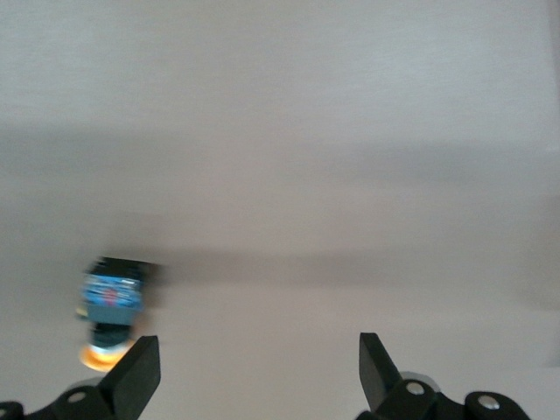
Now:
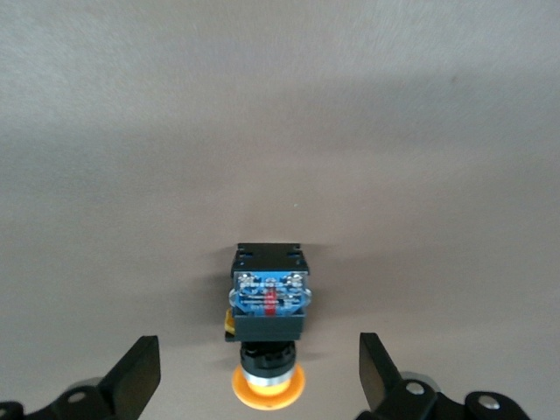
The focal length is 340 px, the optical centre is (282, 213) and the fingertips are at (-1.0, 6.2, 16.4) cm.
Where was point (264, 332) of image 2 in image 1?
[105, 317]
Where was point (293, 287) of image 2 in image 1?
[128, 289]
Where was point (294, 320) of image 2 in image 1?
[126, 311]
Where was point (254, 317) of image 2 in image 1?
[99, 305]
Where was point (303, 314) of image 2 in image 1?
[132, 307]
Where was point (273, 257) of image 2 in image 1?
[119, 268]
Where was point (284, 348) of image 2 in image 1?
[120, 330]
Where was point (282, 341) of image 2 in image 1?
[117, 324]
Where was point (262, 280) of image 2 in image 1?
[106, 282]
